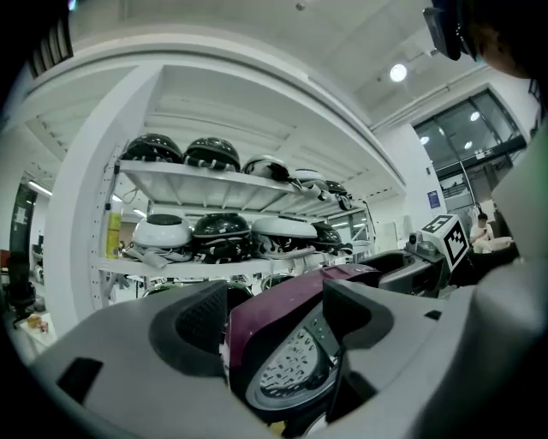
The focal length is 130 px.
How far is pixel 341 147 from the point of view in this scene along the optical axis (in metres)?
1.429

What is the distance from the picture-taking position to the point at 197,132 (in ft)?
4.334

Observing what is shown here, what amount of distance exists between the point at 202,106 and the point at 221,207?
1.128 meters

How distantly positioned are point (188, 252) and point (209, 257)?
13.5 cm

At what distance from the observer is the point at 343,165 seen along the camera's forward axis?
223.1 centimetres

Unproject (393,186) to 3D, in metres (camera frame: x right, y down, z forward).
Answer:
(2.895, -0.764, 2.500)

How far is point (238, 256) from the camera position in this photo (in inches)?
21.17

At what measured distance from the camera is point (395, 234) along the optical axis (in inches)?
113.70

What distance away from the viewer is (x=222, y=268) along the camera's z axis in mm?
483

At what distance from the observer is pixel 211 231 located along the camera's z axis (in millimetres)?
518

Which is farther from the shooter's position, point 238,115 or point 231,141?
point 231,141

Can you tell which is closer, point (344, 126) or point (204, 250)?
point (204, 250)

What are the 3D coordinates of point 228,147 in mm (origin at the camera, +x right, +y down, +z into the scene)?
(-234, -343, 574)

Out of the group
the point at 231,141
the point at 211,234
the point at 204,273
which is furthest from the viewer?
the point at 231,141

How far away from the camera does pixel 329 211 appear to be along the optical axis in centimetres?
144.9

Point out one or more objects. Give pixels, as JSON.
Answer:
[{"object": "lid", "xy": [269, 330]}]

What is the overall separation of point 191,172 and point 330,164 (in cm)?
236.3

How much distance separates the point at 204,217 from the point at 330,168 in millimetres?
2462
